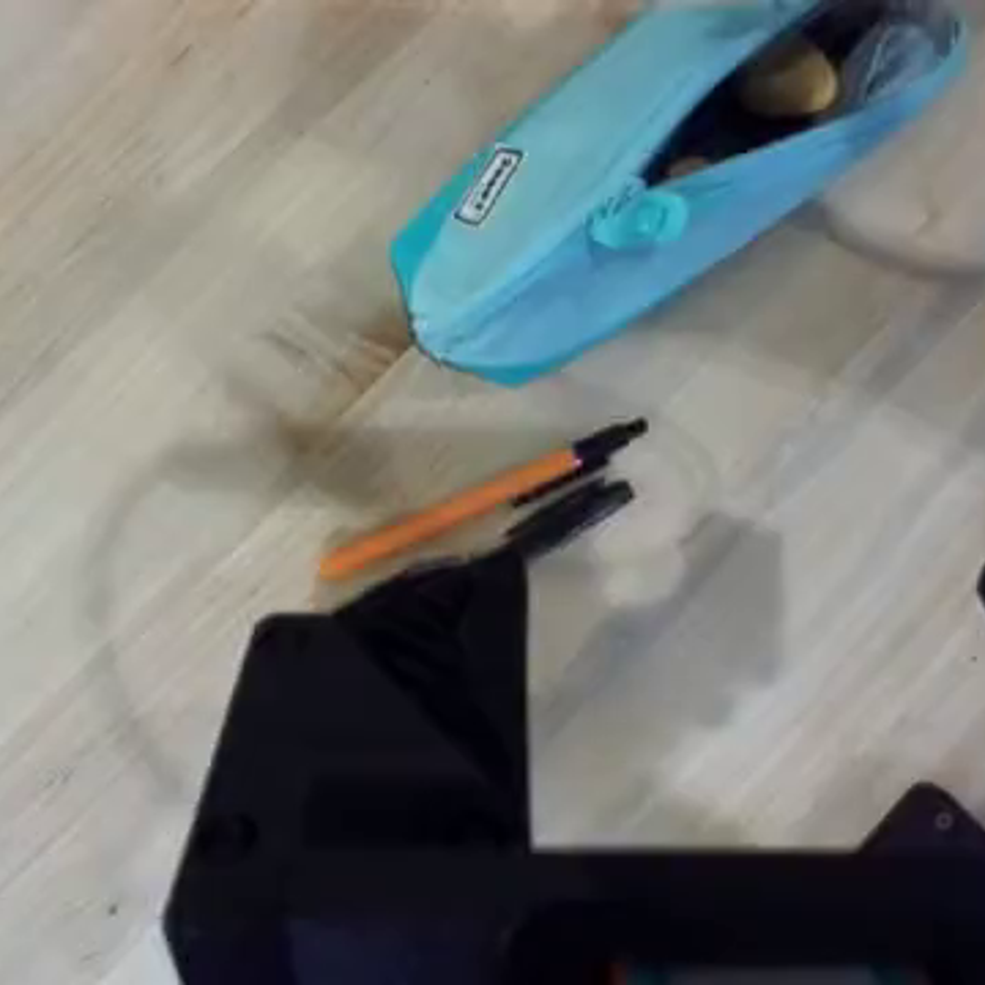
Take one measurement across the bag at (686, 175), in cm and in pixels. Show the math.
Actual size ≈ 8.7 cm
Edges: (600, 52), (738, 249)
Size in the image = √((738 - 600)² + (249 - 52)²) = 241 px
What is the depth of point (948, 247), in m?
0.443
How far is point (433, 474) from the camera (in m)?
0.410
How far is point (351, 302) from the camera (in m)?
0.407
